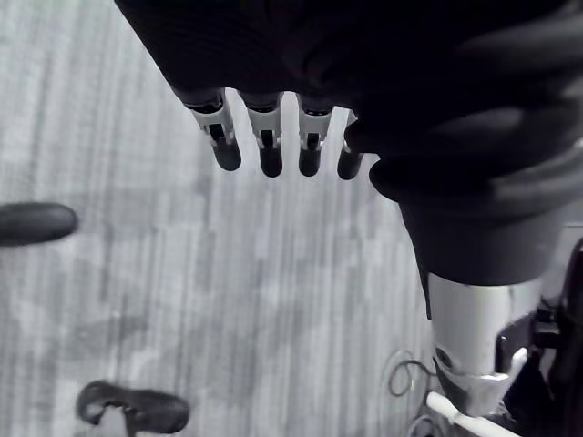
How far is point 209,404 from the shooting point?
65.2cm

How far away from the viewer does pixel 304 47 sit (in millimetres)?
63

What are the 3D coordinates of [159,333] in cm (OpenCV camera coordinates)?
(-30.3, 23.2, 60.1)

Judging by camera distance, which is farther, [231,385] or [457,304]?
[231,385]

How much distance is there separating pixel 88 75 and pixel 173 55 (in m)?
0.64

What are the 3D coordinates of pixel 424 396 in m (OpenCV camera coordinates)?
(0.477, 0.646, 1.053)

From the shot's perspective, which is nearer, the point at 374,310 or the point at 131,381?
the point at 131,381

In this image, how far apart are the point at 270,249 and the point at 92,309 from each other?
0.39 m

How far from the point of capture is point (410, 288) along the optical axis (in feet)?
3.34

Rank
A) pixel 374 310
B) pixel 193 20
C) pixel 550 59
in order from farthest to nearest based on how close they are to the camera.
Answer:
pixel 374 310 > pixel 193 20 > pixel 550 59

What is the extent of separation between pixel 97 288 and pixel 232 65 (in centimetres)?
62.4

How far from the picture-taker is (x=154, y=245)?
0.60m

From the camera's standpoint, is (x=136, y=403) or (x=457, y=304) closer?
(x=457, y=304)

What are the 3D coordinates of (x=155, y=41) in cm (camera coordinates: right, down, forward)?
(-3.9, -5.1, 7.6)

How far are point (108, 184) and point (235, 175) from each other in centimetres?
26.3

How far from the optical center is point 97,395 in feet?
1.75

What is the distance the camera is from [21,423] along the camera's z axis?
1.577ft

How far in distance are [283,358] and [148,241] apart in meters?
0.46

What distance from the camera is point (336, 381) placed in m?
0.85

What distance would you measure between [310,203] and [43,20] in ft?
2.19

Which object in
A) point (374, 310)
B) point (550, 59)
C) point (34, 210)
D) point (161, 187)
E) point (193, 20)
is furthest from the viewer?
point (374, 310)

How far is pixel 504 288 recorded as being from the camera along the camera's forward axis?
7.7 cm

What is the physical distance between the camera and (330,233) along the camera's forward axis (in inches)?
32.89
